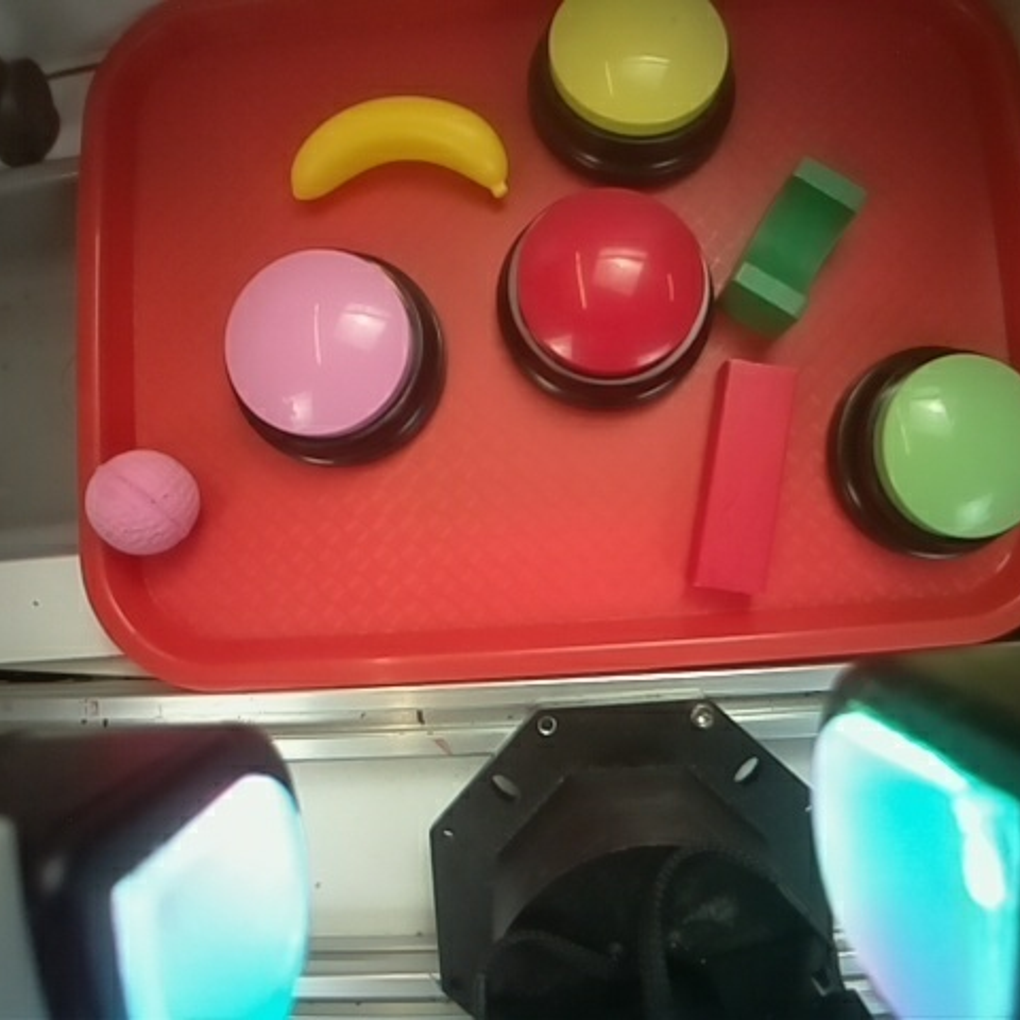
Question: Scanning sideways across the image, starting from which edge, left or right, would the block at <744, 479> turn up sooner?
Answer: right

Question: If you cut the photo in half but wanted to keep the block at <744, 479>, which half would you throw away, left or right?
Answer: left

